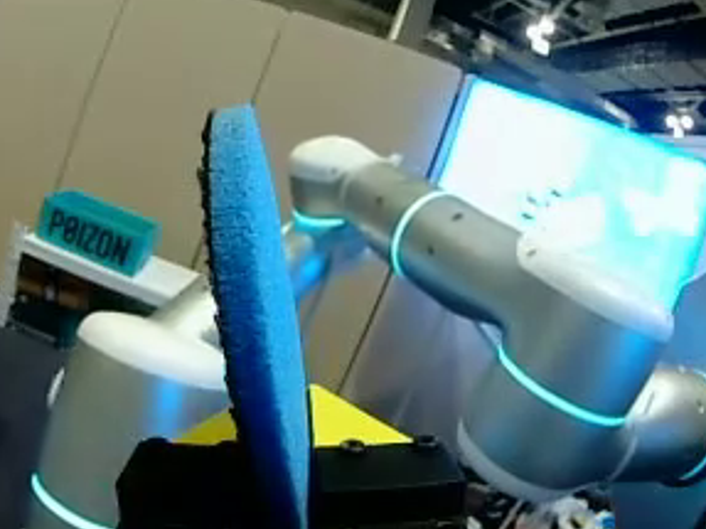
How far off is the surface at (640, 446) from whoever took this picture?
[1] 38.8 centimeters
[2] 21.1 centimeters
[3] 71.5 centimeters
[1]
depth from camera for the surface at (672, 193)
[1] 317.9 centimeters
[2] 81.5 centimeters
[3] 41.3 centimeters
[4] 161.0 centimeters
[4]
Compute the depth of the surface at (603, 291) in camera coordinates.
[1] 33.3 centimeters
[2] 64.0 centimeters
[1]
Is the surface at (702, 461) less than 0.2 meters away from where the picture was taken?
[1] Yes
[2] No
[2]
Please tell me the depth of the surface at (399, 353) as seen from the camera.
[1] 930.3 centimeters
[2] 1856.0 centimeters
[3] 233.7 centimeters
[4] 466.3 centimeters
[3]
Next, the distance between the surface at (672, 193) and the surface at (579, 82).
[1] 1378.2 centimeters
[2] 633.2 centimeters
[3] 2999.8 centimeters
[2]
